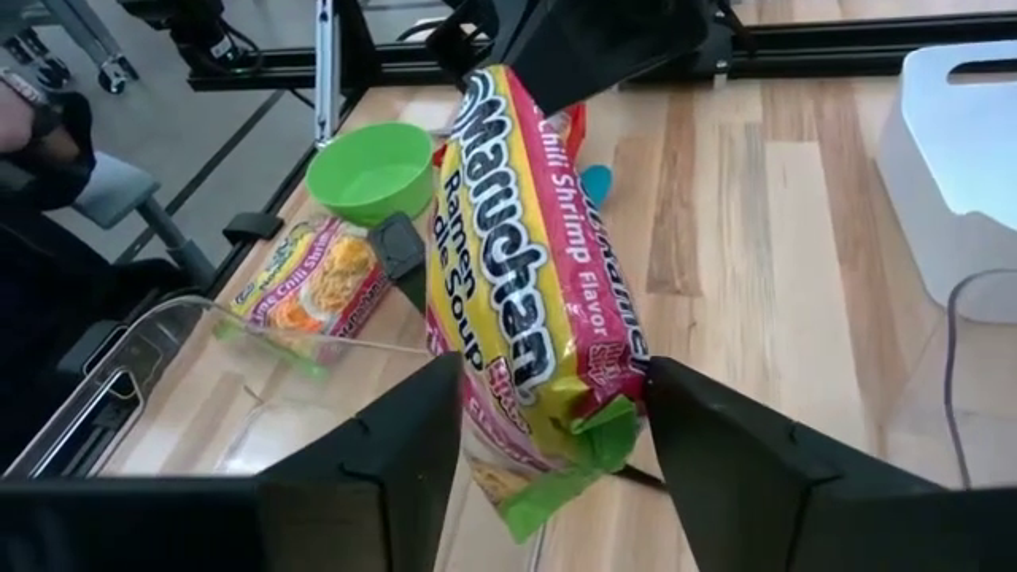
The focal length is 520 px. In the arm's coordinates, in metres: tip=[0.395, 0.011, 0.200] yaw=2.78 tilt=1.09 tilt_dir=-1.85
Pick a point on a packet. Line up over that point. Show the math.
Packet: at (531, 310)
Spot straight below the gripper: (557, 376)
Error right in the picture ≈ -0.003 m
Error up in the picture ≈ 0.006 m
Picture right, in the arm's axes = (cos(yaw), sin(yaw)) = (cos(2.78), sin(2.78)) = (-0.935, 0.354)
Picture up, in the arm's axes = (-sin(yaw), cos(yaw)) = (-0.354, -0.935)
Move = error right × picture right + error up × picture up = -0.003 × (-0.935, 0.354) + 0.006 × (-0.354, -0.935) = (0.001, -0.007) m
Target = tip + move = (0.395, 0.011) + (0.001, -0.007) = (0.396, 0.004) m
Distance to move = √(0.001² + (-0.007)²) = 0.007 m
Lined up already (within 0.02 m)? 0.007 < 0.02, so yes
